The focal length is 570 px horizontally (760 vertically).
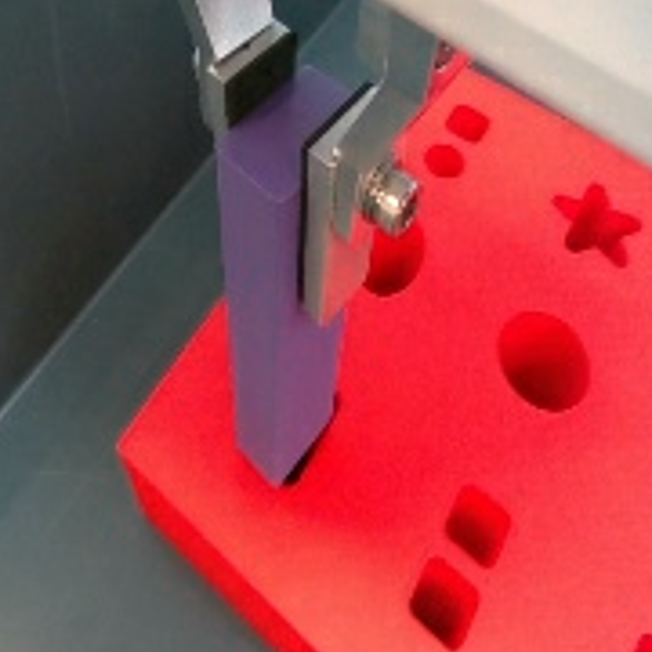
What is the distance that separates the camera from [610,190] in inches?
10.94

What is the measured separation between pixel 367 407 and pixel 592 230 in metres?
0.137

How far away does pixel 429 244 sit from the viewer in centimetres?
25.5

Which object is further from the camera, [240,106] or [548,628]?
[548,628]

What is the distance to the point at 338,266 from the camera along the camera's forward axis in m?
0.134

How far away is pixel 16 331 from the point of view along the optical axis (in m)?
0.254

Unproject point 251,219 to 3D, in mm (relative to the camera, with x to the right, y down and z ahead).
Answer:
(-17, -18, 129)

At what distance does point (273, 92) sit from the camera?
0.134m

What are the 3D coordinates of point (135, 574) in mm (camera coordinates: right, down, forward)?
(-80, 79, 228)

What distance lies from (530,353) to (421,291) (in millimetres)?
54

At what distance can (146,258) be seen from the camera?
0.302m

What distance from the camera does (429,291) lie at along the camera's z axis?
243 millimetres

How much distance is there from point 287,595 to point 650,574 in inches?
4.77

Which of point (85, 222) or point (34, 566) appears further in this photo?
point (85, 222)

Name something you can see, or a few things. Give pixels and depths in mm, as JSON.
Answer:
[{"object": "red block", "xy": [530, 592], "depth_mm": 191}]

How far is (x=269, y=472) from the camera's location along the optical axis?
0.624ft

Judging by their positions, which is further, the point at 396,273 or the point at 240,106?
the point at 396,273

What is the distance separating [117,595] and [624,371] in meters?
0.215
